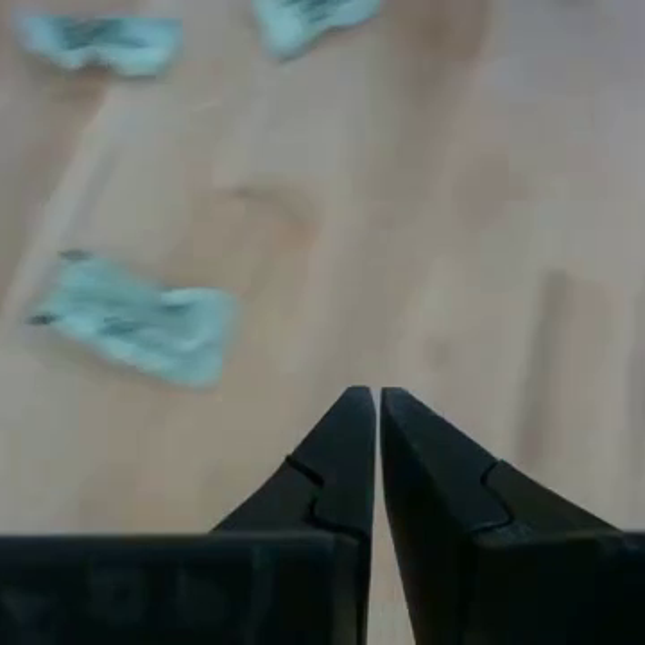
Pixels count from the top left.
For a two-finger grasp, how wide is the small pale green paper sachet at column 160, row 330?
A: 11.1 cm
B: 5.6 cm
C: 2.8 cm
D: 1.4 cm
C
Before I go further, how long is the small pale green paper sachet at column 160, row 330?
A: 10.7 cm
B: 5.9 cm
B
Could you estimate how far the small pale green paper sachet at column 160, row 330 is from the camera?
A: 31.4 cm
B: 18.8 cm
B
